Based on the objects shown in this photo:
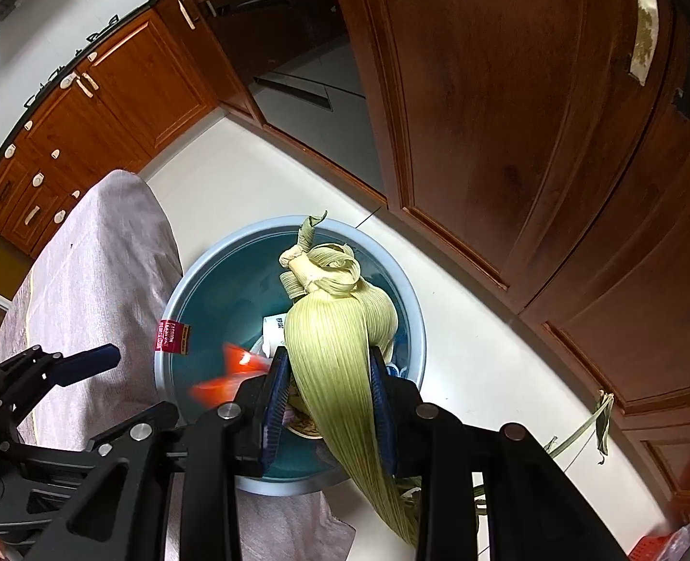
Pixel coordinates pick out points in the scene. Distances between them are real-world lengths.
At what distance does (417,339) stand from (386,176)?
438mm

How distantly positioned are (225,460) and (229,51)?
95.4 centimetres

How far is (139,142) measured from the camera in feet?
3.400

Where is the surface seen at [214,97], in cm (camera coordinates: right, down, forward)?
(-60.5, -87.6, 111.2)

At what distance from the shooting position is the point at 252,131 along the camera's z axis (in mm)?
1129

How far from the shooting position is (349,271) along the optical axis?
121 mm

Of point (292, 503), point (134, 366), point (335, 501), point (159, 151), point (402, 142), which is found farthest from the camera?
point (159, 151)

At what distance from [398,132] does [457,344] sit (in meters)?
0.445

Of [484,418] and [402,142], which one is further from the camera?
[484,418]

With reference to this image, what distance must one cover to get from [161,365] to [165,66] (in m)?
1.346

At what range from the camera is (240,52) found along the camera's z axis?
58.1 centimetres

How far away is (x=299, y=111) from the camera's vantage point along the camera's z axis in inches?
25.54

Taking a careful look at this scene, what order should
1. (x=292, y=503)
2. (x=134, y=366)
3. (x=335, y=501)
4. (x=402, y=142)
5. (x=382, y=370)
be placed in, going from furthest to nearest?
1. (x=335, y=501)
2. (x=402, y=142)
3. (x=292, y=503)
4. (x=134, y=366)
5. (x=382, y=370)

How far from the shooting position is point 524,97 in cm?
20.9

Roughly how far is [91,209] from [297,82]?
47.7 cm

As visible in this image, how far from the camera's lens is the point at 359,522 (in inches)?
18.45

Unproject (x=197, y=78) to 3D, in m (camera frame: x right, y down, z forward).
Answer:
(-0.663, -0.938, 1.004)

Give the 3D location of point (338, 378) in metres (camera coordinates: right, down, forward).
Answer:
(-0.002, 0.033, 0.097)

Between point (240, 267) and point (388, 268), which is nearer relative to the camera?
point (388, 268)

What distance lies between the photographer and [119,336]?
21.1cm

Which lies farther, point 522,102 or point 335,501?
point 335,501

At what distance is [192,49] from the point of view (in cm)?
78.7
